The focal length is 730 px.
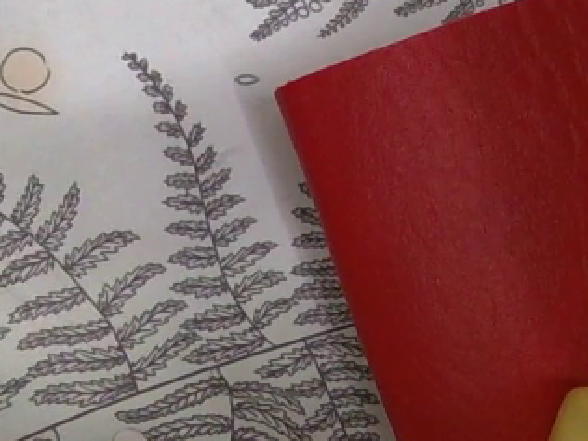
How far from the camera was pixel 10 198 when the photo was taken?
103mm

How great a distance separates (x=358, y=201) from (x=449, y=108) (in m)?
0.017

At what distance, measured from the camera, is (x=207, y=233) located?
0.107 meters

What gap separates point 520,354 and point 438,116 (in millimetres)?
33

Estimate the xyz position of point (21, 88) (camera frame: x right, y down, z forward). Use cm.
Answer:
(-4.1, -2.0, 10.4)

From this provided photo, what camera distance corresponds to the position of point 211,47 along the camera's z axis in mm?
108

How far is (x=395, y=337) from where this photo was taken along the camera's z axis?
101 mm

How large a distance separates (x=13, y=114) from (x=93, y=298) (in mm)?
30

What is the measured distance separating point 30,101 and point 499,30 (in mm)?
67

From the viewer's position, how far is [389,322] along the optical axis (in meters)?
0.100

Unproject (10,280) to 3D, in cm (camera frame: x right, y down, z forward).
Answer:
(-4.2, 0.9, 10.3)

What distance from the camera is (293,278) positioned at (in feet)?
0.357

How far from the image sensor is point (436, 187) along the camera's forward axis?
0.099 m

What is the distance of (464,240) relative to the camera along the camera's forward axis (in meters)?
0.100

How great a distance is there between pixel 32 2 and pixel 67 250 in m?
0.038

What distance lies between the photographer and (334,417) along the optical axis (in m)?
0.109

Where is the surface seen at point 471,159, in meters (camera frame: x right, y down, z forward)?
(0.023, -0.008, 0.100)

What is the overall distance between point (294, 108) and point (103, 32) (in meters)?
0.033
